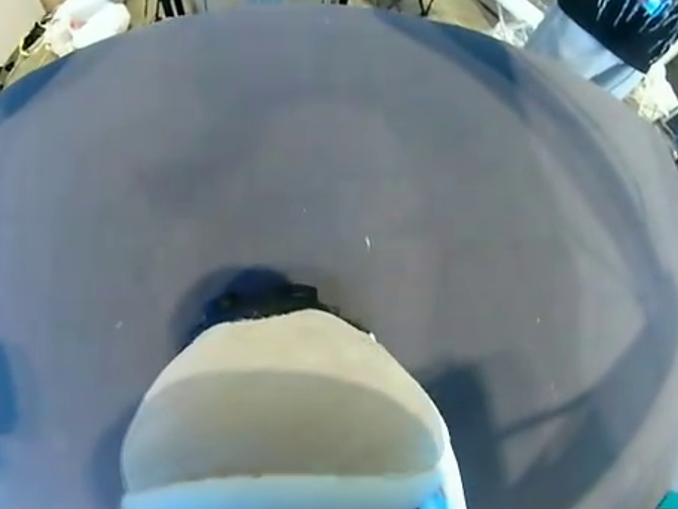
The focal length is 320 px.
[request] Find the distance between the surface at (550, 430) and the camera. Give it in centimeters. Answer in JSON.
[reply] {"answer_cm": 14.8}
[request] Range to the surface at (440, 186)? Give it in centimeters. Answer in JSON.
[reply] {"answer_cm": 17.5}
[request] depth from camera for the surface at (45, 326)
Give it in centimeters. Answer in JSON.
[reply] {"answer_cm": 11.4}
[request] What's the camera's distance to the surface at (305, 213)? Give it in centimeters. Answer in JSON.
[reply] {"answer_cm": 15.6}
